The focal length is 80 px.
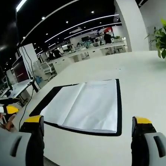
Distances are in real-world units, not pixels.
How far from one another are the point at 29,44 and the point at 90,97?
516.4 centimetres

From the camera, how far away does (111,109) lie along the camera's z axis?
23.8 centimetres

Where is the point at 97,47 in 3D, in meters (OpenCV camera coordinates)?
(0.515, -1.290, 2.640)

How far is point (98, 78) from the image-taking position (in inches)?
19.93

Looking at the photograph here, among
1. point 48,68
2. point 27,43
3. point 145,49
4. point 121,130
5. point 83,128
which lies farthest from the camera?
point 27,43

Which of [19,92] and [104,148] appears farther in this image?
[19,92]

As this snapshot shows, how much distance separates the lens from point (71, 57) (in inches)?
112.44

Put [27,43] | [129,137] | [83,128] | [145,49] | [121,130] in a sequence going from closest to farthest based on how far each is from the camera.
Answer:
[129,137]
[121,130]
[83,128]
[145,49]
[27,43]

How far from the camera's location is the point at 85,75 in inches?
24.17

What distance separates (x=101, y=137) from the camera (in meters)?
0.180

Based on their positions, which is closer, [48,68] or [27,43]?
[48,68]

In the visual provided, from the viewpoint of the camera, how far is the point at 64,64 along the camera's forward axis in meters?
2.677

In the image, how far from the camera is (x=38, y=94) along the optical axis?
609mm

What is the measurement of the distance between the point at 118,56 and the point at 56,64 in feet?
8.062

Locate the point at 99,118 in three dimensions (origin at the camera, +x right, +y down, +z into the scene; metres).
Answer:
(0.052, 0.112, 0.229)

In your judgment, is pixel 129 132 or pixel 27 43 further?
pixel 27 43

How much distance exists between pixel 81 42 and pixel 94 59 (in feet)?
17.401

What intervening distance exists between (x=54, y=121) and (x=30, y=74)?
48.7cm

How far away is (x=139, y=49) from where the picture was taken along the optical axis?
205.8 centimetres

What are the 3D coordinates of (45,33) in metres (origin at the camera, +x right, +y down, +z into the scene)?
(-2.348, -3.055, 3.816)

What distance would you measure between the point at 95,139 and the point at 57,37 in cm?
633.9

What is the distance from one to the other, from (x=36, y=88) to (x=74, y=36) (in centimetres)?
604.5

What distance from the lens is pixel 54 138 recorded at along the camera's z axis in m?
0.215
